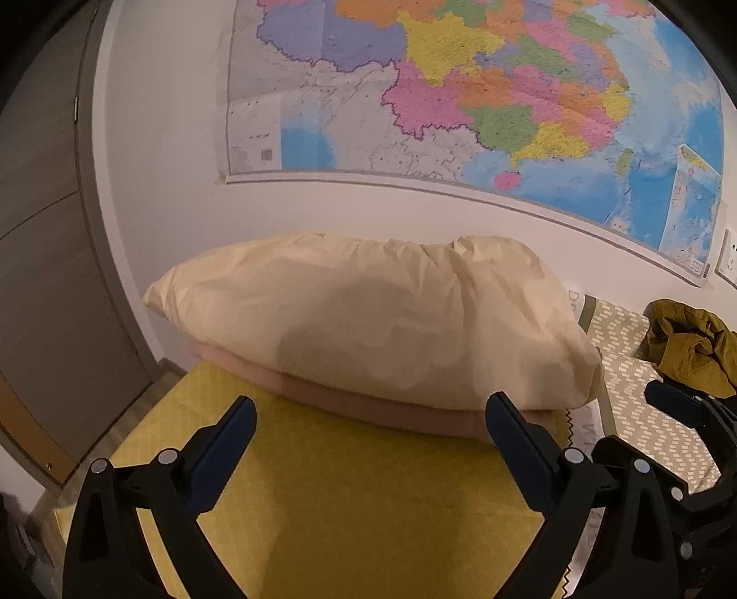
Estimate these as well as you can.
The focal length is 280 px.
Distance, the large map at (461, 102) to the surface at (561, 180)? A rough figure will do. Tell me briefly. About 0.17 m apart.
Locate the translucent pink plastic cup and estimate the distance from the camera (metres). This image doesn't seem to have a translucent pink plastic cup in it.
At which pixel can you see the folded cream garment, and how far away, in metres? (378, 318), 0.24 m
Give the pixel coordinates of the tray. I'd need a view that shows the tray, and this one doesn't.
